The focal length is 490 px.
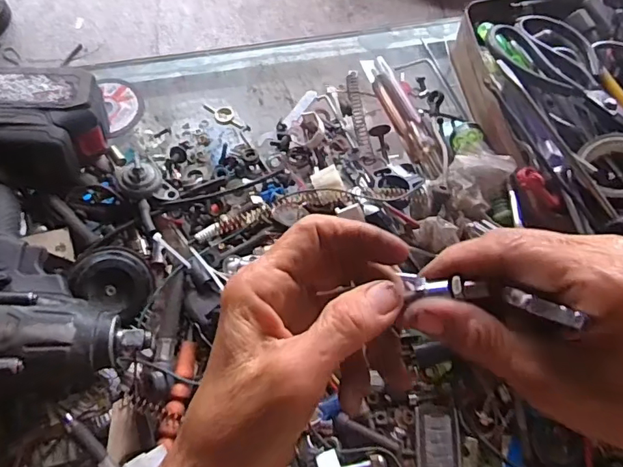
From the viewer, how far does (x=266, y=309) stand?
21.6 centimetres

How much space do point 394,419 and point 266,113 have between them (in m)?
0.30

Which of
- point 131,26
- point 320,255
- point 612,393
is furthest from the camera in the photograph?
point 131,26

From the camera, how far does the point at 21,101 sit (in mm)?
398

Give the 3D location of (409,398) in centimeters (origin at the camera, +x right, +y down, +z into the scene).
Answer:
(7.4, 12.4, 38.6)

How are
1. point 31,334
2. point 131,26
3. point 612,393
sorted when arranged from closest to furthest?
point 612,393, point 31,334, point 131,26

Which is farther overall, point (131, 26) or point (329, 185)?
point (131, 26)

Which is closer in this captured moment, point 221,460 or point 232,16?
point 221,460

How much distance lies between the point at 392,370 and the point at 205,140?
0.33 metres

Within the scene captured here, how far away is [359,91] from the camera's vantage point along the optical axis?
49.9 cm

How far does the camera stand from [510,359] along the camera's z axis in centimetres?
19.9

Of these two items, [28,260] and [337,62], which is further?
[337,62]

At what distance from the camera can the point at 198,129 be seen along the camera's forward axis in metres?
0.49

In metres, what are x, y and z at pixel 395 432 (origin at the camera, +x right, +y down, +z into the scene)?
(0.062, 0.146, 0.380)

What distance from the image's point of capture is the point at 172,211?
0.45 m

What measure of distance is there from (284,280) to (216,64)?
377 mm

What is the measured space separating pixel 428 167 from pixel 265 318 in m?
0.29

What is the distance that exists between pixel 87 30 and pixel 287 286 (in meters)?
1.98

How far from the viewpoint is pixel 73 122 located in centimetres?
40.5

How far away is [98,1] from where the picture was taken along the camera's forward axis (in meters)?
1.87

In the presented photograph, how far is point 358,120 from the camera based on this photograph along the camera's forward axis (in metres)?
0.48

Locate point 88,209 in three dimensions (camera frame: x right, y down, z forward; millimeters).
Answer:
(-204, -23, 450)

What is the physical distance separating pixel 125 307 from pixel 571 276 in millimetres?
326
